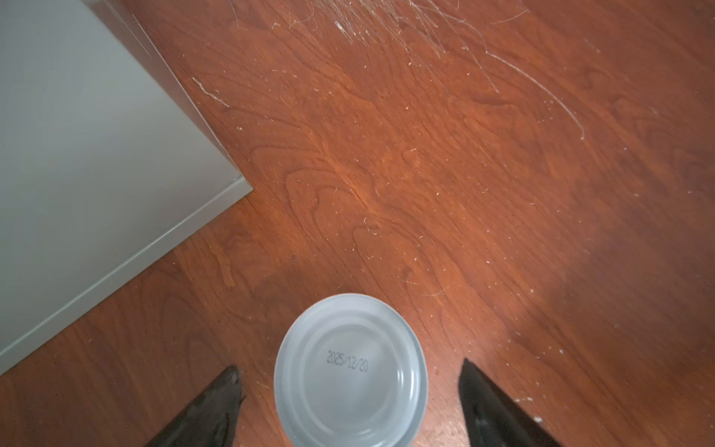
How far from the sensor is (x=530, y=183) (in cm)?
21.1

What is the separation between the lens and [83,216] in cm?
13.8

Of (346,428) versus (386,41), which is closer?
(346,428)

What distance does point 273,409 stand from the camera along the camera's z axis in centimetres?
17.7

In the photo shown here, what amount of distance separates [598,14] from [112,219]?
1.469 ft

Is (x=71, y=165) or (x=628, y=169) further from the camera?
(x=628, y=169)

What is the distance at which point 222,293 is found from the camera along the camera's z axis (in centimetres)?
19.7

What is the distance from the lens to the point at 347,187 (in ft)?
0.706

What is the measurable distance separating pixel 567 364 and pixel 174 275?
30.1cm

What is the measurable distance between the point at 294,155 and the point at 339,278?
0.360 ft

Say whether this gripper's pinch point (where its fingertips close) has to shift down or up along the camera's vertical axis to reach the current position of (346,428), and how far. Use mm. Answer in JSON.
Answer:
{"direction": "down", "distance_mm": 36}

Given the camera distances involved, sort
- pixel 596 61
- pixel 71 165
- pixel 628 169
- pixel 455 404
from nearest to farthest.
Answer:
pixel 71 165 → pixel 455 404 → pixel 628 169 → pixel 596 61

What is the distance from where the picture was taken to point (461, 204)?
8.21 inches

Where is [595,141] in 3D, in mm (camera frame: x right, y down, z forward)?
(213, -75, 219)

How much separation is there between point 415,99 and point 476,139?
66 mm

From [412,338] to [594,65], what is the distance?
0.988ft

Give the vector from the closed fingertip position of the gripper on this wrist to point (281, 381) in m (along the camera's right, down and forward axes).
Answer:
(-0.033, 0.017, 0.030)

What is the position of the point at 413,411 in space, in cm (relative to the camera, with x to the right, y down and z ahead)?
(3.0, 7.9, 12.0)

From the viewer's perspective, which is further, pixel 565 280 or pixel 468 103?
pixel 468 103

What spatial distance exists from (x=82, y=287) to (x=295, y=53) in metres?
0.254

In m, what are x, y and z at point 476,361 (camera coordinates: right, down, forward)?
(0.090, 0.086, 0.180)

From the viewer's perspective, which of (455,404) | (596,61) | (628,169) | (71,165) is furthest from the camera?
(596,61)

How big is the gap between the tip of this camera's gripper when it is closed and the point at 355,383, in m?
0.035

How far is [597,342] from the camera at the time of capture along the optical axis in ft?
0.593

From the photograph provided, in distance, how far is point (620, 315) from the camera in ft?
0.606

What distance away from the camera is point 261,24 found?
0.862 ft

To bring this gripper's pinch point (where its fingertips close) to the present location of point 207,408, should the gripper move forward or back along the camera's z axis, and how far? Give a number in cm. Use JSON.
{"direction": "back", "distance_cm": 2.2}
